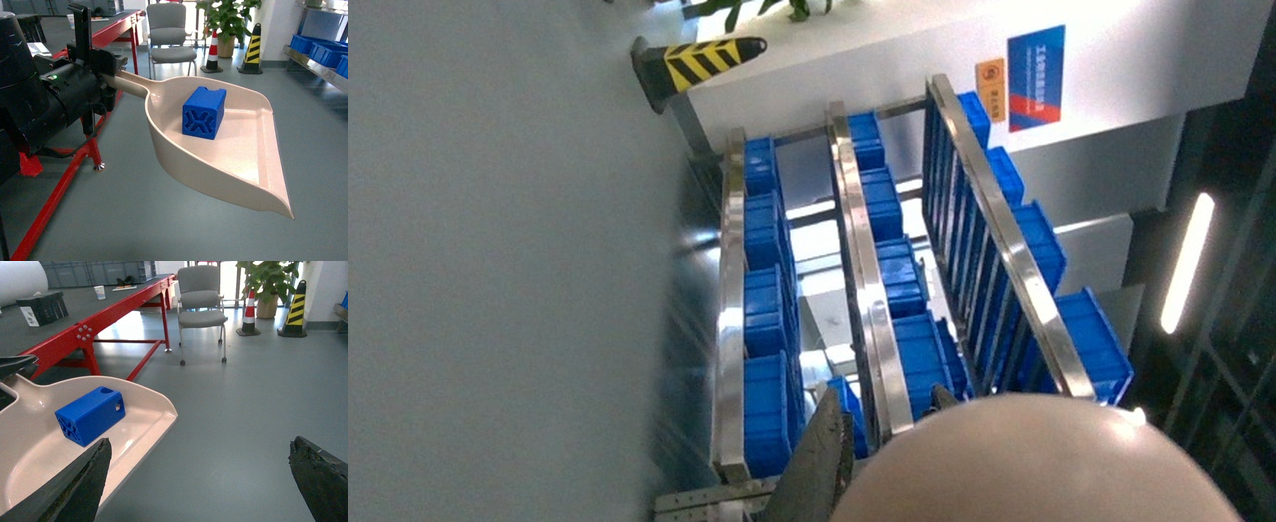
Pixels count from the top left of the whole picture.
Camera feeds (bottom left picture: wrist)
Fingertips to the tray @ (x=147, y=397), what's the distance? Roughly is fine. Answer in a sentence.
The Euclidean distance from the gripper fingertips to the tray @ (x=147, y=397) is 24 cm.
